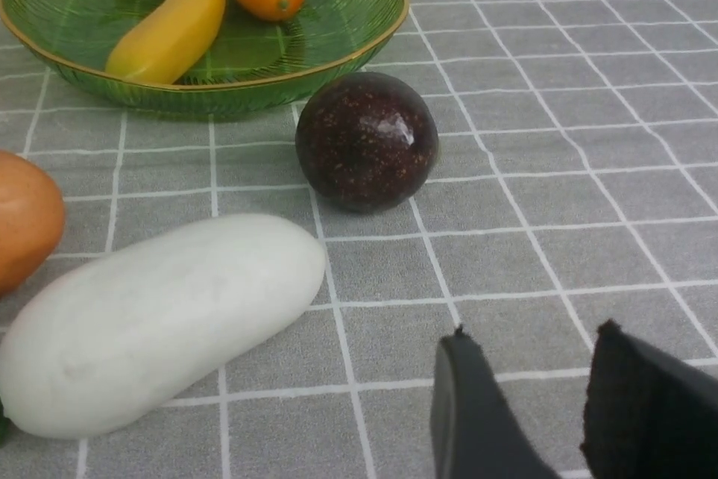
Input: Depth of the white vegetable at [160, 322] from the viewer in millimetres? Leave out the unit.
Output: 223
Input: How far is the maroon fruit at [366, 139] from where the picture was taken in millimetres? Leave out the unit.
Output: 293
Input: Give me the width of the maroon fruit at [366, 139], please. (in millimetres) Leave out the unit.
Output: 62
